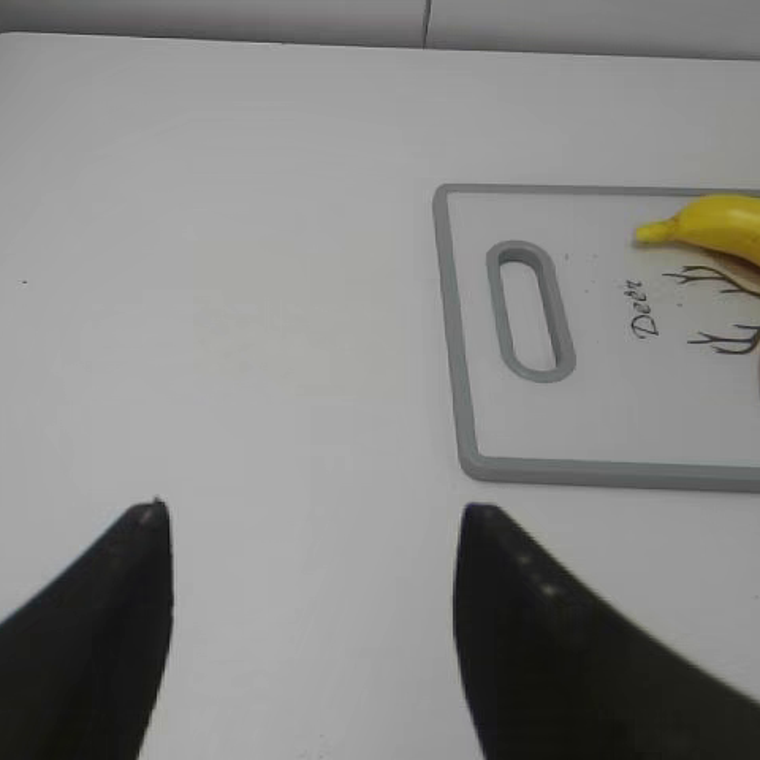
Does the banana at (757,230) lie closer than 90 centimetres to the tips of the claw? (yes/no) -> yes
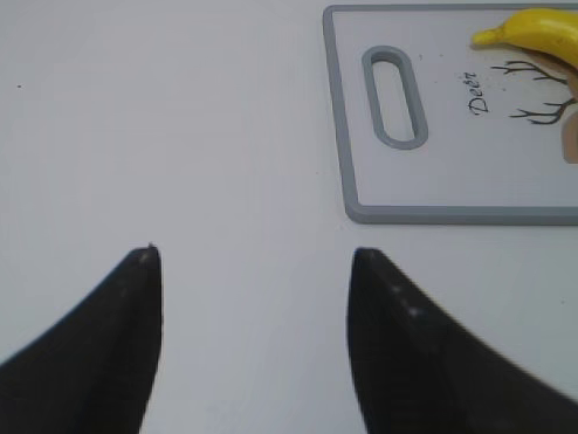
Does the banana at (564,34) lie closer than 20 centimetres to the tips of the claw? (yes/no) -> no
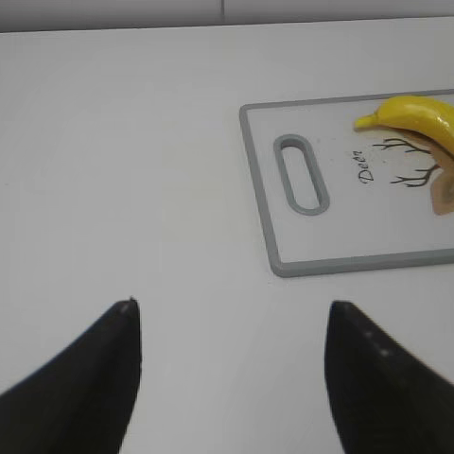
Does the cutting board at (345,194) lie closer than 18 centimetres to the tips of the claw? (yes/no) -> no
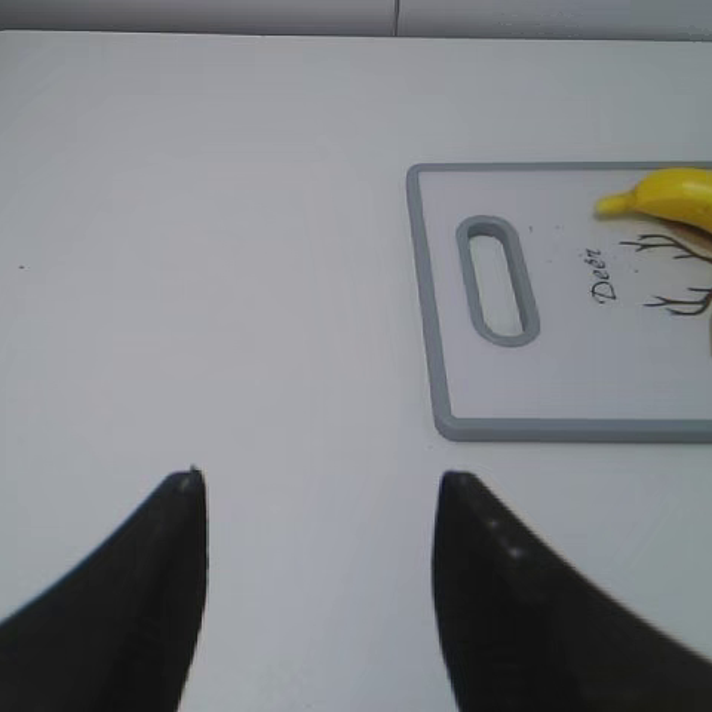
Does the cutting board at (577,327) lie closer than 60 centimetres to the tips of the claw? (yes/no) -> yes
